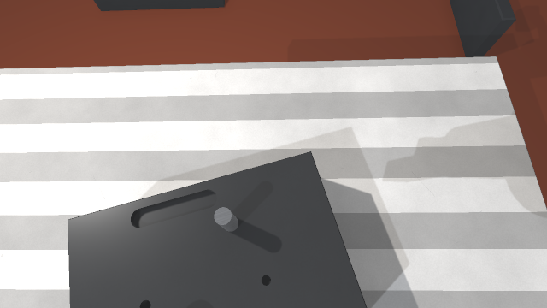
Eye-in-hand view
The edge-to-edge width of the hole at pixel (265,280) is 0.005 meters.
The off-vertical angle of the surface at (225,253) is 90 degrees.
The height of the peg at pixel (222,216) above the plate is 0.022 meters.
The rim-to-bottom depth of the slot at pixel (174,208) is 0.004 meters.
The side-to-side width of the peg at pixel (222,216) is 0.008 meters.
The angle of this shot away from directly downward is 22 degrees.
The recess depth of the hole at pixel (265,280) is 0.004 meters.
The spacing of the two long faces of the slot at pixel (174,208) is 0.010 meters.
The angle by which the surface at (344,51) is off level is 0 degrees.
